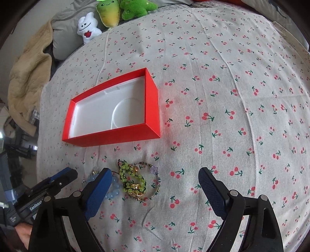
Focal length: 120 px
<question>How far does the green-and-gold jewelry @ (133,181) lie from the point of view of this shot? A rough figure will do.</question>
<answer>17 cm</answer>
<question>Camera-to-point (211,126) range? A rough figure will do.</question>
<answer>15 cm</answer>
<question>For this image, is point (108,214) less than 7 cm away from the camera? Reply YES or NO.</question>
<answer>NO</answer>
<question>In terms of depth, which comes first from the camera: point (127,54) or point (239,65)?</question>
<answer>Point (239,65)</answer>
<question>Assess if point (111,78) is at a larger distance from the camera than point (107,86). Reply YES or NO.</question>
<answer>YES</answer>
